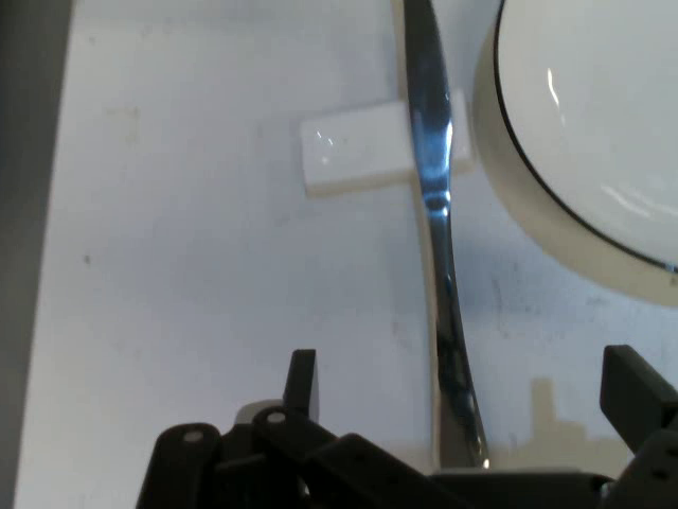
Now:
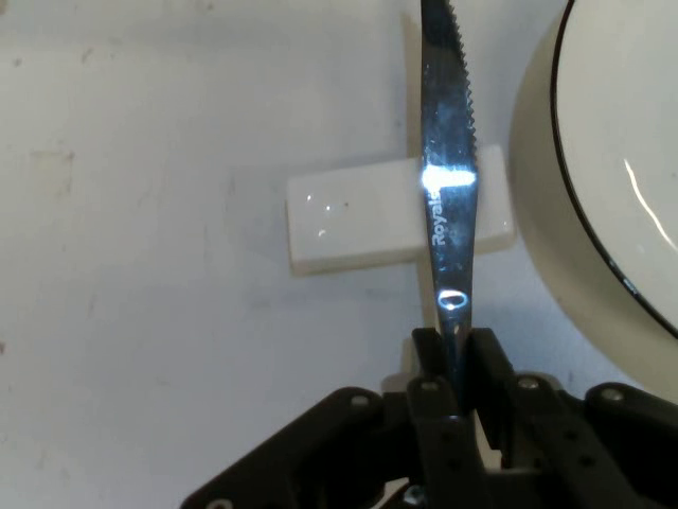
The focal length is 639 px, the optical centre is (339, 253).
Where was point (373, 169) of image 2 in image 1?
[366, 111]
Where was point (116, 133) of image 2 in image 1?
[169, 92]
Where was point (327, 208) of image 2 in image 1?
[331, 143]
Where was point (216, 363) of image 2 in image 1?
[251, 264]
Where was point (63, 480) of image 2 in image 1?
[140, 354]
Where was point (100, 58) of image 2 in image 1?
[155, 34]
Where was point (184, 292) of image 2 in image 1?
[226, 212]
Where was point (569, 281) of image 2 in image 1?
[516, 193]
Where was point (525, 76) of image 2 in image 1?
[486, 36]
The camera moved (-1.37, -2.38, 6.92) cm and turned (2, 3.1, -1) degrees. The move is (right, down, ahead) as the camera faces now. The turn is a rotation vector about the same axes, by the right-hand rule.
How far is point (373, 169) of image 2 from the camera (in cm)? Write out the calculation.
Match in image 1: (366, 111)
Lens distortion: small
With the camera's turn undone = (366, 111) rotated by (-2, -3.1, 1) degrees = (334, 135)
Disparity in x = 334 - 373 = -39 px
Pixels from centre = 334 - 339 = -5 px
Depth = (focal length * move right - pixels from centre * move ahead) / disparity = (639 * (-1.37) - (-5) * 6.92) / (-39) = (-875.43 - (-34.6)) / (-39) = -840.83 / (-39) = 21.6 cm
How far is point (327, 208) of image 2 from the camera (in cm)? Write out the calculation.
Match in image 1: (331, 143)
Lens distortion: small
With the camera's turn undone = (331, 143) rotated by (-2, -3.1, 1) degrees = (298, 165)
Disparity in y = 165 - 208 = -43 px
Pixels from centre = 165 - 253 = -88 px
Depth = (focal length * move down - pixels from centre * move ahead) / disparity = (639 * (-2.38) - (-88) * 6.92) / (-43) = (-1520.82 - (-608.96)) / (-43) = -911.86 / (-43) = 21.2 cm
